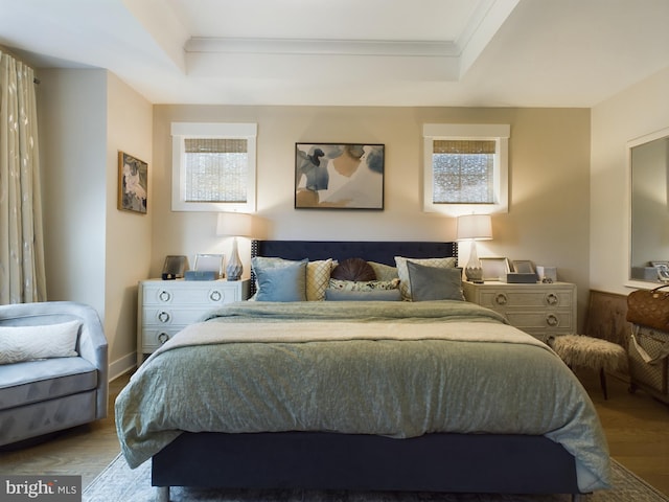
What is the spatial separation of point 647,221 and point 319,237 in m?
2.91

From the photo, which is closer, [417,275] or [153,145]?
[417,275]

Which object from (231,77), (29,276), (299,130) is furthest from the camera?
(299,130)

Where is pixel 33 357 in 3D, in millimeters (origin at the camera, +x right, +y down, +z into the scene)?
(-1831, 646, 2141)

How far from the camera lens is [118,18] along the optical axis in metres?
2.28

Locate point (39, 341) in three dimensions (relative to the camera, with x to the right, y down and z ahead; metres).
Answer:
(-1.82, 0.56, 2.17)

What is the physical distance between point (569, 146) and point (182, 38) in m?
3.84

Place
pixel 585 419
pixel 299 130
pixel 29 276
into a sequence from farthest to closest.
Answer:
pixel 299 130
pixel 29 276
pixel 585 419

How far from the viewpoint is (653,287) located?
288cm

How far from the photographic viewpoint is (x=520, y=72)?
2957 millimetres

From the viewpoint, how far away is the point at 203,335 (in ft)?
5.66

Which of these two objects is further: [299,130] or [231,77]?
[299,130]

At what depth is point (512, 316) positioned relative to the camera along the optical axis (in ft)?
10.6

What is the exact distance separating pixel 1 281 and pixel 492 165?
14.2 feet

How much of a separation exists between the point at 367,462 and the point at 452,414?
0.42 meters

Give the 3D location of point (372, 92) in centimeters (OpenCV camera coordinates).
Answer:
(36, -150, 332)

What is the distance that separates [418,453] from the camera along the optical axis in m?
1.50

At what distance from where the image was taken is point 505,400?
4.86 feet

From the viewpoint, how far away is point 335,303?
238cm

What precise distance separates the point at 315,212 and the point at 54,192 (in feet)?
7.36

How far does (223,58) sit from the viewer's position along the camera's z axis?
3.05 metres

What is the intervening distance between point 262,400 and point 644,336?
9.43 ft
